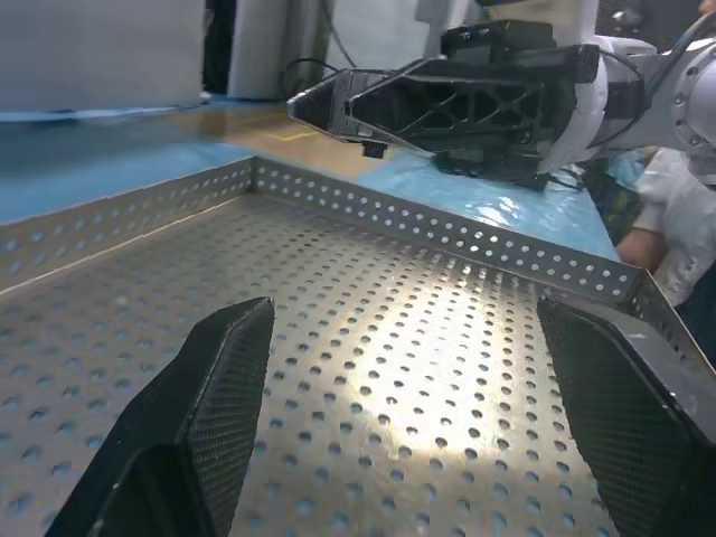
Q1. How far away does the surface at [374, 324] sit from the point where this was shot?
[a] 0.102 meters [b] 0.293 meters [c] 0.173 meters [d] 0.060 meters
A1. [b]

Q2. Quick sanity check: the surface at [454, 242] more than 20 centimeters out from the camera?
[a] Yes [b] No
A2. [a]

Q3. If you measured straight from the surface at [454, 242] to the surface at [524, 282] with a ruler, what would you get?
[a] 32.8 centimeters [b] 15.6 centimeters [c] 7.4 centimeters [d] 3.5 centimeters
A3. [c]

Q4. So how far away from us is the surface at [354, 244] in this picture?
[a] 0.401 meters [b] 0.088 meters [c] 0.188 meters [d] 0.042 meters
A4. [a]

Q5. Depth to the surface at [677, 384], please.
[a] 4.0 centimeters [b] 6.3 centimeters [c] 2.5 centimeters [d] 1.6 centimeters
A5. [b]

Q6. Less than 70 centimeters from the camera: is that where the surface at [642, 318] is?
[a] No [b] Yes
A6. [b]

